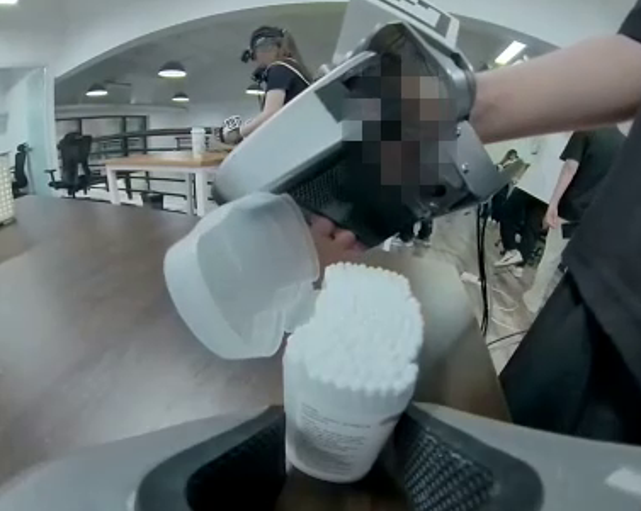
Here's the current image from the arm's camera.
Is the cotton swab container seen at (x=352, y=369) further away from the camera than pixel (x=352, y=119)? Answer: No
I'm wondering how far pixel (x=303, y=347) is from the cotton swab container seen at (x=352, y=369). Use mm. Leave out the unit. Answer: 18
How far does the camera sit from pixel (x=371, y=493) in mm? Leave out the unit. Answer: 84
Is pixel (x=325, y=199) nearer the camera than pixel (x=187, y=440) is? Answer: No
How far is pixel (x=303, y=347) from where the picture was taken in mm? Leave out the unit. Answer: 83
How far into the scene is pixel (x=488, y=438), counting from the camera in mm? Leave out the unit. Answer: 60
